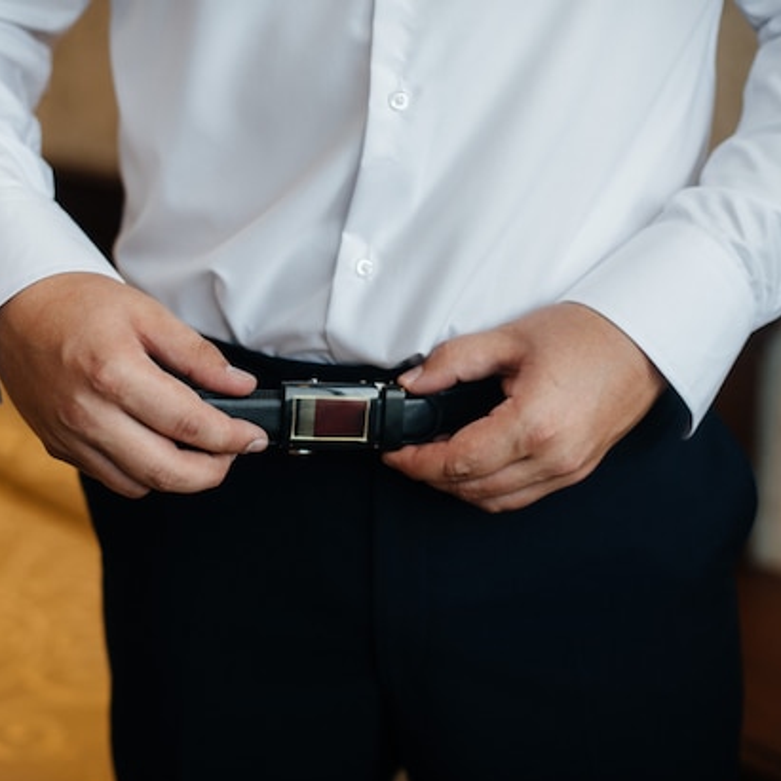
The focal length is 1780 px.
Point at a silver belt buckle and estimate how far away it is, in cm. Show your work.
Position in the image: (341, 417)
Edges: (284, 417), (403, 417)
Apparent size = 403 - 284 = 119 px
Physical size ≈ 6.9 cm
Distance from the camera = focal length × physical size / apparent size = 1780 × 6.9 / 119 = 103.2 cm
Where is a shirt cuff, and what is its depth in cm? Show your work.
Position in the image: (677, 306)
Edges: (629, 240), (726, 375)
Apparent size = √((726 - 629)² + (375 - 240)²) = 166 px
Physical size ≈ 9.9 cm
Distance from the camera = focal length × physical size / apparent size = 1780 × 9.9 / 166 = 106.2 cm
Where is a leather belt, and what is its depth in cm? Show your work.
Position in the image: (356, 413)
Edges: (208, 401), (500, 401)
Apparent size = 500 - 208 = 292 px
Physical size ≈ 16.9 cm
Distance from the camera = focal length × physical size / apparent size = 1780 × 16.9 / 292 = 103.0 cm
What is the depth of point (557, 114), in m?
1.092
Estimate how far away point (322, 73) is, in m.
1.111
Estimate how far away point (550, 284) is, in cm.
111.3
